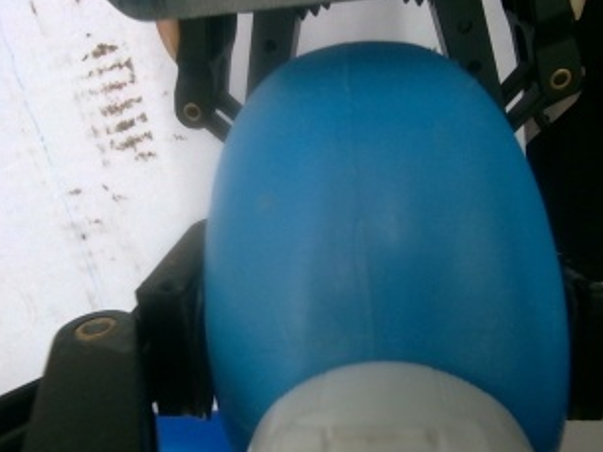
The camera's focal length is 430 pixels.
Question: Camera distance of the surface at <8, 324>? Answer in inches. Number only.
Answer: 13.4

Question: Find the distance between the surface at <8, 324> and the surface at <188, 50>. Answer in inches. Number only.
Answer: 12.9

Question: closer to camera: the surface at <356, 93> or the surface at <188, 50>?
Answer: surface at <356, 93>

Question: What's the distance between the surface at <584, 99> and the surface at <586, 409>? Answer in inches. Number only.
Answer: 15.3

